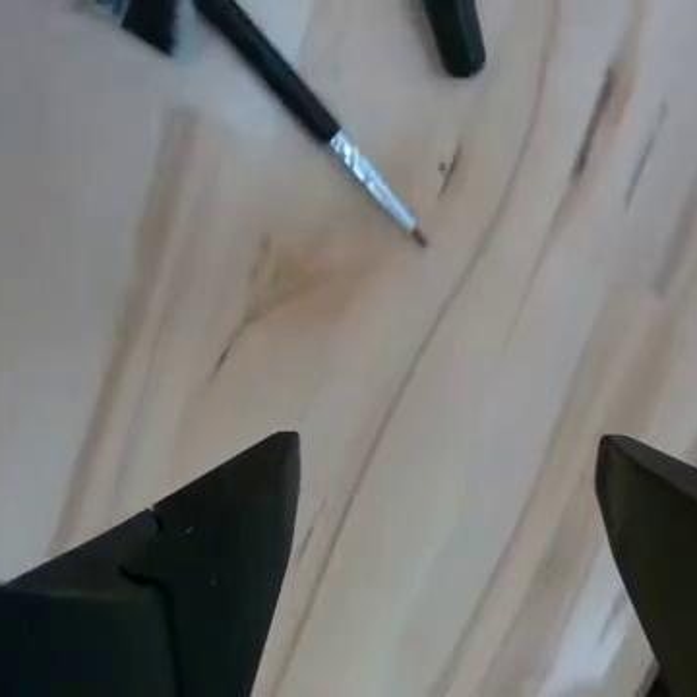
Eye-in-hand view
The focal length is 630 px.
[request] To tow the dark-handled brush located at (155, 31) farther from the silver ferrule located at (359, 165), which way should the robot drag it, right or left? Return JSON.
[reply] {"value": "left"}
[request] If the arm picks up objects in order from the right of the image to the left, which does it grab first, the silver ferrule located at (359, 165) or the dark-handled brush located at (155, 31)? Return JSON.
[reply] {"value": "the silver ferrule"}
